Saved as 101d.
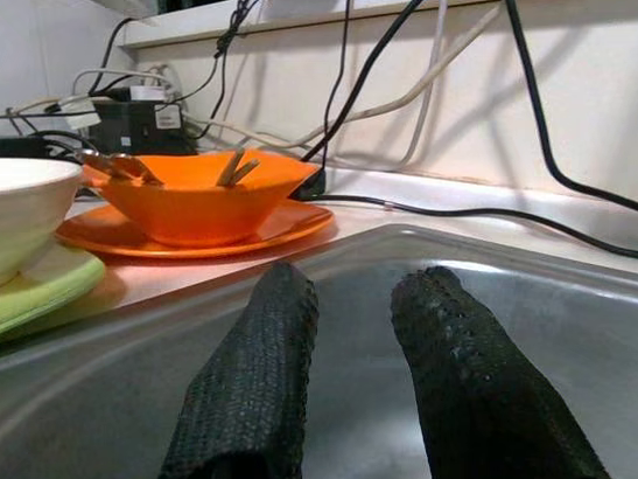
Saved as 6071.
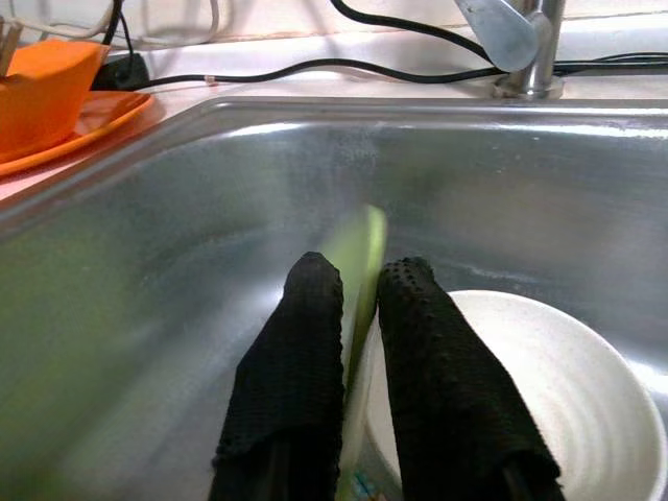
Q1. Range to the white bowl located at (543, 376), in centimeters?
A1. 26.4

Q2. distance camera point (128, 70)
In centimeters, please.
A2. 45.5

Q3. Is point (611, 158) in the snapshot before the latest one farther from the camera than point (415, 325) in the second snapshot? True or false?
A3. true

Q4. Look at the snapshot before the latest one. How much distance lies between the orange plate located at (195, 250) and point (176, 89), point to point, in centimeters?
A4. 54.9

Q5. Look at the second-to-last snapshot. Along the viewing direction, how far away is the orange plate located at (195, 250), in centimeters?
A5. 33.4

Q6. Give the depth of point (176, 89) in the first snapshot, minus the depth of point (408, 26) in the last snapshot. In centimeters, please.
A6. 46.3

